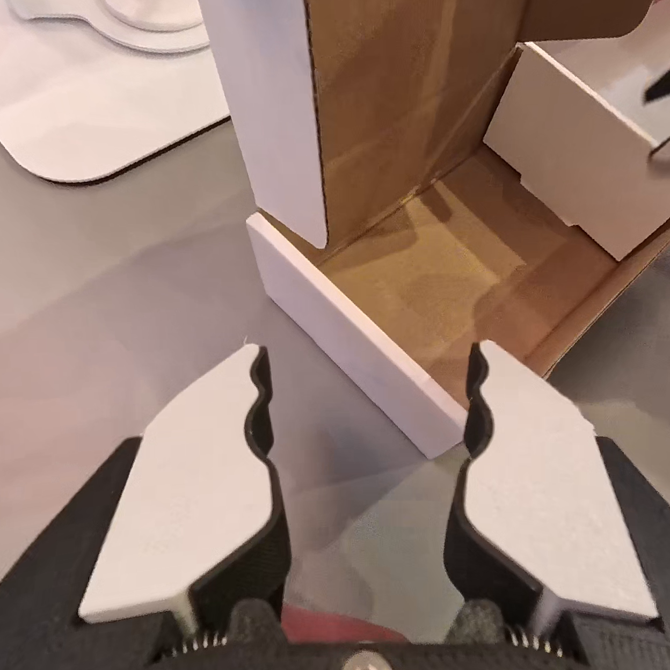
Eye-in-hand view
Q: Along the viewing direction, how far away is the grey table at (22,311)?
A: around 0.195 m
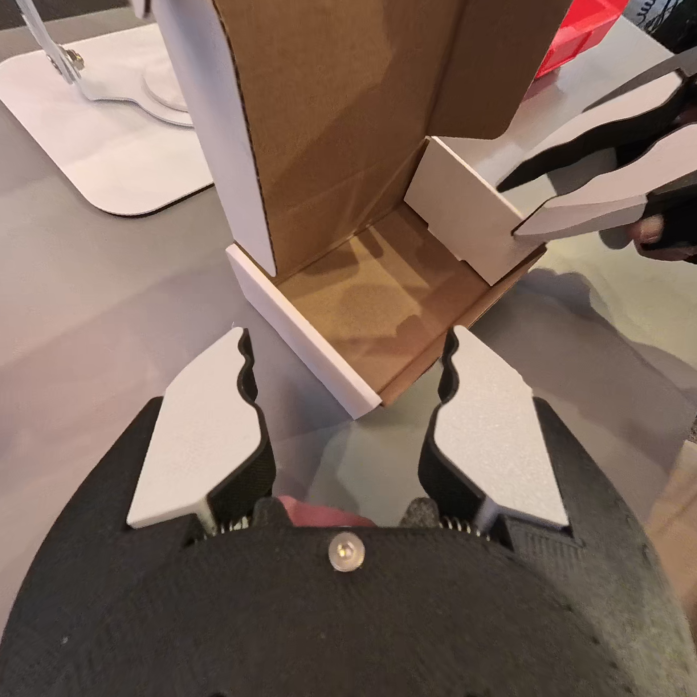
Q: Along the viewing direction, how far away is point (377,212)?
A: around 0.219 m
